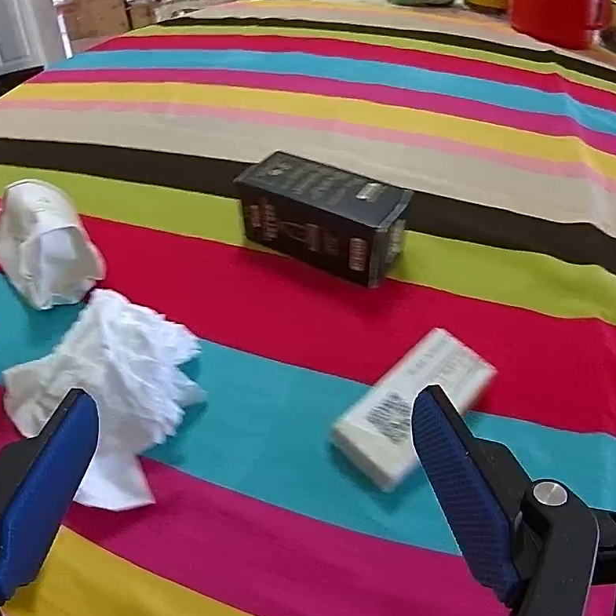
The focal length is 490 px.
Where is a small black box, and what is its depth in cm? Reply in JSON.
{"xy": [337, 219], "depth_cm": 22.8}
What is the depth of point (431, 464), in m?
0.104
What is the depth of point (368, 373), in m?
0.207
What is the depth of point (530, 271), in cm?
24.1
